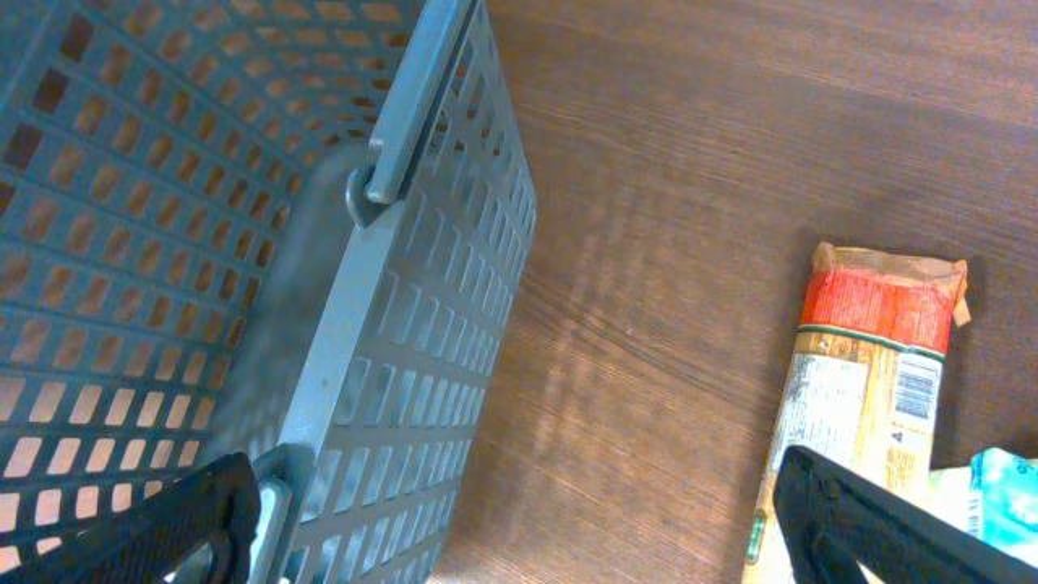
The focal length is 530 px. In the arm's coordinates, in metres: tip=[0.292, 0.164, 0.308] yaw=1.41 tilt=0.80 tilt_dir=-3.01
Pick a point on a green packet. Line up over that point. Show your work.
Green packet: at (1003, 480)
Going straight down, the gripper lands at: (638, 464)
Offset right in the image ≈ 0.212 m
Offset up in the image ≈ -0.007 m
Image right, in the arm's axes = (cos(yaw), sin(yaw)) = (cos(1.41), sin(1.41)) = (0.160, 0.987)
Image up, in the arm's axes = (-sin(yaw), cos(yaw)) = (-0.987, 0.160)
Move = offset right × image right + offset up × image up = 0.212 × (0.160, 0.987) + (-0.007) × (-0.987, 0.160) = (0.041, 0.208) m
Target = tip + move = (0.292, 0.164) + (0.041, 0.208) = (0.333, 0.372) m
Length of the move = √(0.041² + 0.208²) = 0.212 m
Lined up already (within 0.02 m)? 0.212 ≥ 0.02, so no
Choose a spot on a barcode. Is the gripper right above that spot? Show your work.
Barcode: at (917, 382)
Going straight down, the gripper lands at: (638, 464)
Offset right in the image ≈ 0.177 m
Offset up in the image ≈ 0.051 m
Image right, in the arm's axes = (cos(yaw), sin(yaw)) = (cos(1.41), sin(1.41)) = (0.160, 0.987)
Image up, in the arm's axes = (-sin(yaw), cos(yaw)) = (-0.987, 0.160)
Move = offset right × image right + offset up × image up = 0.177 × (0.160, 0.987) + 0.051 × (-0.987, 0.160) = (-0.022, 0.183) m
Target = tip + move = (0.292, 0.164) + (-0.022, 0.183) = (0.270, 0.347) m
Length of the move = √((-0.022)² + 0.183²) = 0.184 m
Lined up (within 0.02 m)? 0.184 ≥ 0.02, so no
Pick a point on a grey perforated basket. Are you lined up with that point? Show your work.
Grey perforated basket: at (229, 128)
Going straight down, the gripper lands at: (638, 464)
Offset right in the image ≈ -0.289 m
Offset up in the image ≈ 0.245 m
Image right, in the arm's axes = (cos(yaw), sin(yaw)) = (cos(1.41), sin(1.41)) = (0.160, 0.987)
Image up, in the arm's axes = (-sin(yaw), cos(yaw)) = (-0.987, 0.160)
Move = offset right × image right + offset up × image up = -0.289 × (0.160, 0.987) + 0.245 × (-0.987, 0.160) = (-0.288, -0.246) m
Target = tip + move = (0.292, 0.164) + (-0.288, -0.246) = (0.004, -0.082) m
Length of the move = √((-0.288)² + (-0.246)²) = 0.379 m
Lined up (within 0.02 m)? 0.379 ≥ 0.02, so no
